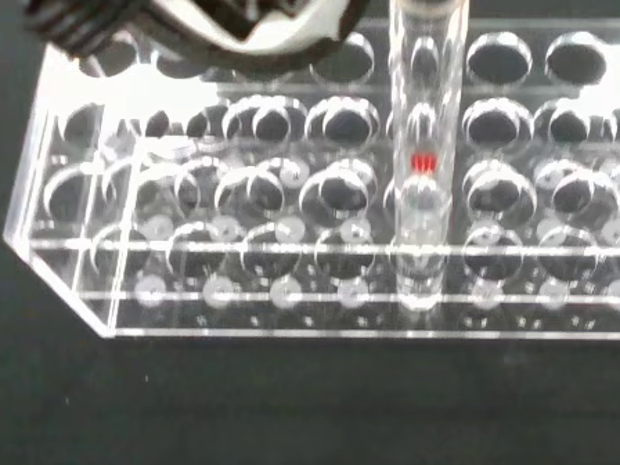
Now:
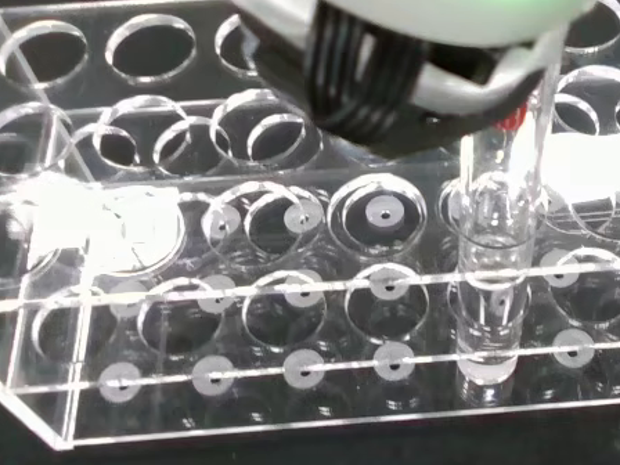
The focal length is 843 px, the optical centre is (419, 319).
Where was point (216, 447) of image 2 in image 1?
[218, 344]
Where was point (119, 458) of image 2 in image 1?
[148, 346]
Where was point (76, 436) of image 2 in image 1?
[117, 327]
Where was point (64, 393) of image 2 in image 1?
[108, 300]
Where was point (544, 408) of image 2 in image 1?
[461, 337]
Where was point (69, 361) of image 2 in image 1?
[113, 277]
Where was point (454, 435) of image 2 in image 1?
[392, 350]
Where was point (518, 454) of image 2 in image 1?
[437, 368]
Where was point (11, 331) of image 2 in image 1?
[78, 252]
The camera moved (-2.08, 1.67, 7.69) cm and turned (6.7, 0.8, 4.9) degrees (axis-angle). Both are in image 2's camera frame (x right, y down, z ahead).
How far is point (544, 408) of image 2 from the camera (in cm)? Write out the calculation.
In image 1: (461, 337)
Lens distortion: small
With the camera's turn undone = (461, 337) rotated by (-6.7, -0.8, -4.9) degrees = (455, 433)
Shift in x = 455 - 544 = -89 px
Pixels from centre = 455 - 419 = 36 px
Depth = (focal length · move right - pixels from centre · move ahead) / shift = (843 · (-2.08) - 36 · 7.69) / (-89) = (-1753.44 - 276.84) / (-89) = -2030.28 / (-89) = 22.8 cm
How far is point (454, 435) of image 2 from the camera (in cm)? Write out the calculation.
In image 1: (392, 350)
Lens distortion: small
With the camera's turn undone = (392, 350) rotated by (-6.7, -0.8, -4.9) degrees = (387, 452)
Shift in x = 387 - 454 = -67 px
Pixels from centre = 387 - 419 = -32 px
Depth = (focal length · move right - pixels from centre · move ahead) / shift = (843 · (-2.08) - (-32) · 7.69) / (-67) = (-1753.44 - (-246.08)) / (-67) = -1507.36 / (-67) = 22.5 cm
